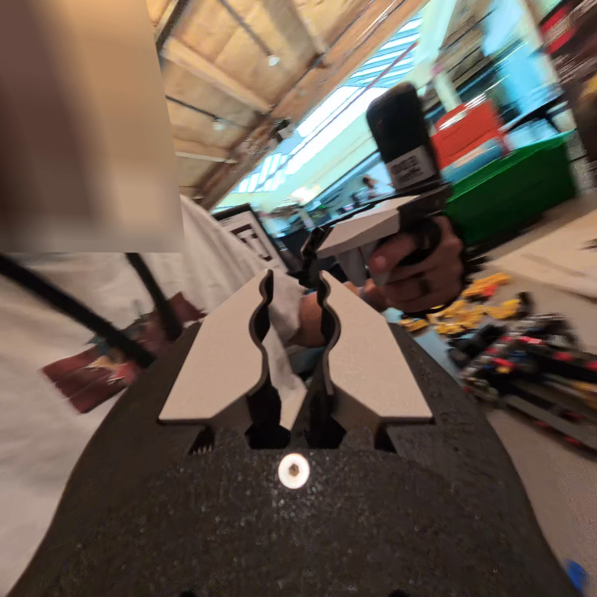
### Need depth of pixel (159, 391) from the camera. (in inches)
2.7 in.

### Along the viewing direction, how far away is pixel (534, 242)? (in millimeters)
371 mm.

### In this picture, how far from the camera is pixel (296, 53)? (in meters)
3.882 m.

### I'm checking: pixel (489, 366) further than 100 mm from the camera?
Yep.

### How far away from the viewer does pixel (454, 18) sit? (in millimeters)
4514 mm.

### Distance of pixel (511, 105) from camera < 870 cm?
Yep.

